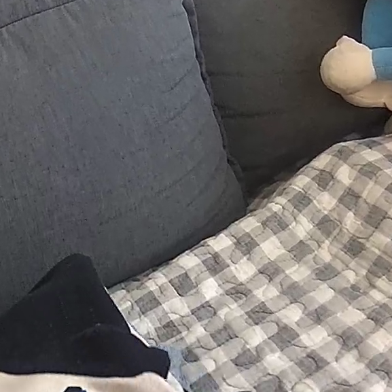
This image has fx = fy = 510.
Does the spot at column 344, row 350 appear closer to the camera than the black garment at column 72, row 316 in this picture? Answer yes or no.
No
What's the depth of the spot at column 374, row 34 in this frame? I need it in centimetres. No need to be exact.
48 cm
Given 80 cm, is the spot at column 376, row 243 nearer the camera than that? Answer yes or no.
Yes
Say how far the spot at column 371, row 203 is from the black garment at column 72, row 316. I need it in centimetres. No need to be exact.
26 cm
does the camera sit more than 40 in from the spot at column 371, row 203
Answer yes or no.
No
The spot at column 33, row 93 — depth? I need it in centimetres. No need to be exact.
41 cm
